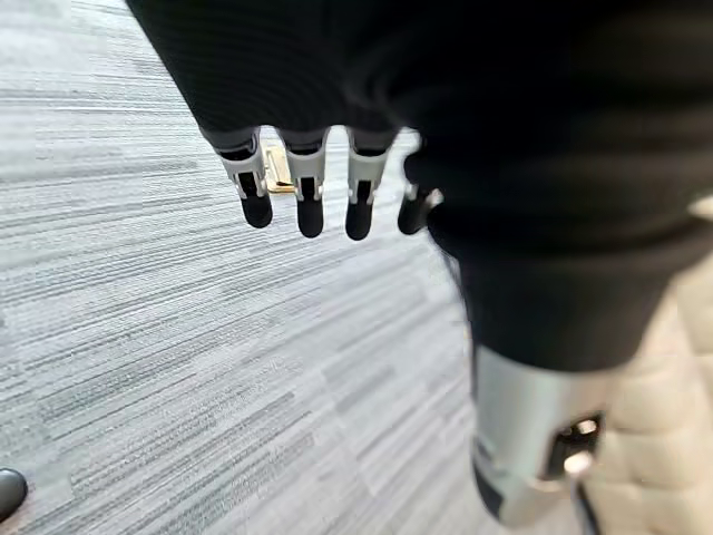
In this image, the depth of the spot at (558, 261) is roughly 6.4 centimeters.
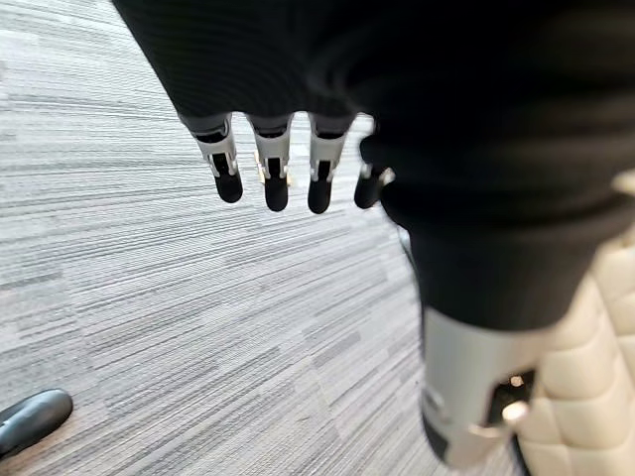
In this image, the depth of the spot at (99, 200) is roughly 56.2 centimeters.
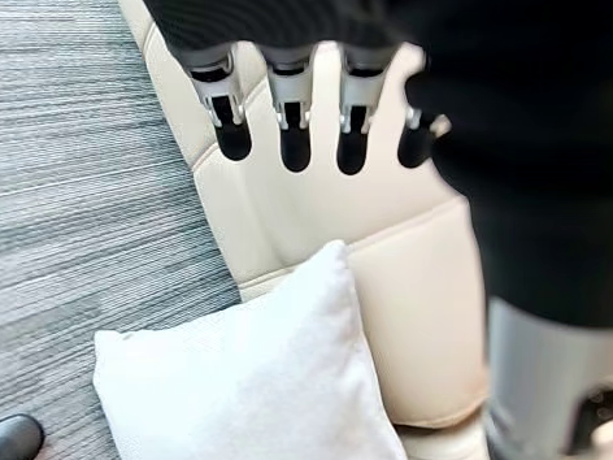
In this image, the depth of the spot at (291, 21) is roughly 9.6 centimeters.
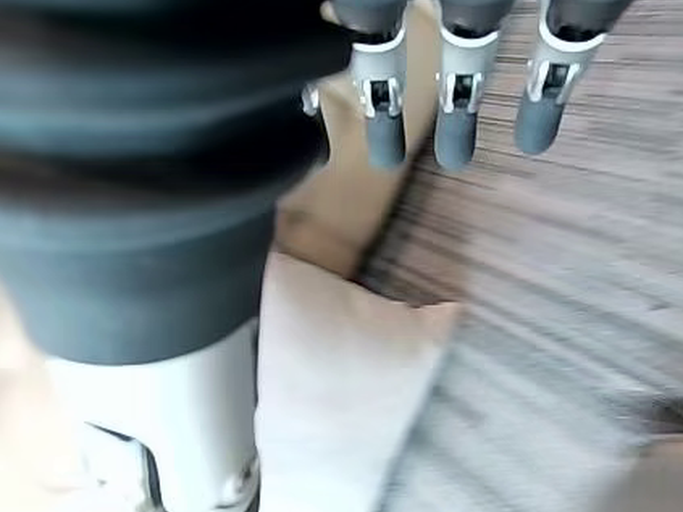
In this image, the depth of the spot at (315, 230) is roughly 74.6 centimeters.
